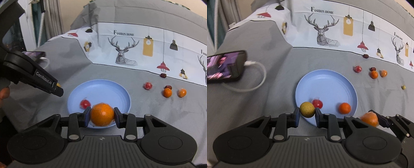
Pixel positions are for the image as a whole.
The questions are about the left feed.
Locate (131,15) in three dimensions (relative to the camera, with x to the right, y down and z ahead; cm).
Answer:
(17.5, -44.1, 45.8)

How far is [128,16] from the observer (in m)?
0.467

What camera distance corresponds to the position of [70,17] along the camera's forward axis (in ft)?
2.508

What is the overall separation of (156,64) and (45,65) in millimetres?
530

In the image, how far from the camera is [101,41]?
0.567 metres

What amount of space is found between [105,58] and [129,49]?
15.2 centimetres

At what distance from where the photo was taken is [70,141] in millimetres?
53

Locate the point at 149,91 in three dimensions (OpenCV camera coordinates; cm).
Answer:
(18.3, 2.0, 34.8)

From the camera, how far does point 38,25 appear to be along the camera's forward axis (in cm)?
60.0

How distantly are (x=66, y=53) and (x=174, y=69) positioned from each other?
1.846 ft

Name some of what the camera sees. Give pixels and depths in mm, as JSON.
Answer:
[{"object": "large orange", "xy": [102, 114], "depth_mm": 117}]

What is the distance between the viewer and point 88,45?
503 millimetres

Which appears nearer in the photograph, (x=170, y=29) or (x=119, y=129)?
(x=119, y=129)

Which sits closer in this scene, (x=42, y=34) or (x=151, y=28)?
(x=151, y=28)

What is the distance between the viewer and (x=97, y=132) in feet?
0.774

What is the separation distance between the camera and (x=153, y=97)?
0.321m

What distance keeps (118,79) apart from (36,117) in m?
0.354
